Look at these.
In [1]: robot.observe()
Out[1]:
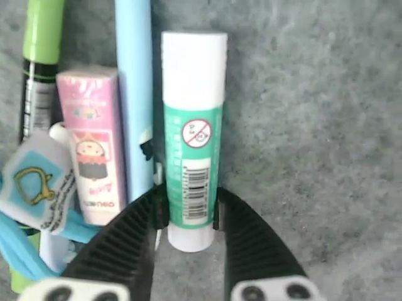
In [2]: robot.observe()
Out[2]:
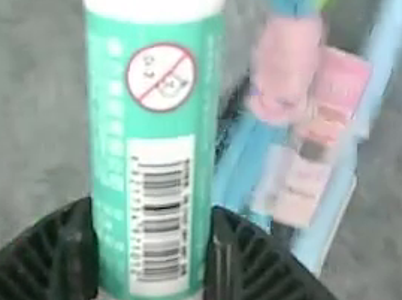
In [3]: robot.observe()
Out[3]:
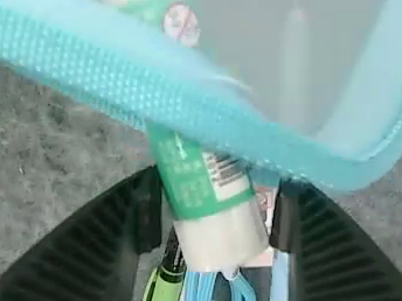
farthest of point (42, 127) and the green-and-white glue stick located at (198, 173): point (42, 127)
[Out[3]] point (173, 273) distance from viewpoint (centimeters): 24.1
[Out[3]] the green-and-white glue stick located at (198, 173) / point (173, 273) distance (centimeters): 12.3
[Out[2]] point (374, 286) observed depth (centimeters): 25.4
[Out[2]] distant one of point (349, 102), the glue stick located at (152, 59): point (349, 102)
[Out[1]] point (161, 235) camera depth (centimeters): 13.1
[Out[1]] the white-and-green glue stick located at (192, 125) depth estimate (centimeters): 8.8
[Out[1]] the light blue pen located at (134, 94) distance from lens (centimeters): 9.2
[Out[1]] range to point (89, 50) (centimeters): 9.7
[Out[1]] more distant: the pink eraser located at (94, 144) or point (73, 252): point (73, 252)
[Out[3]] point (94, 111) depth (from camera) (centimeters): 21.3
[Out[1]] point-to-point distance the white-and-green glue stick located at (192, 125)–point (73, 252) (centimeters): 9.4
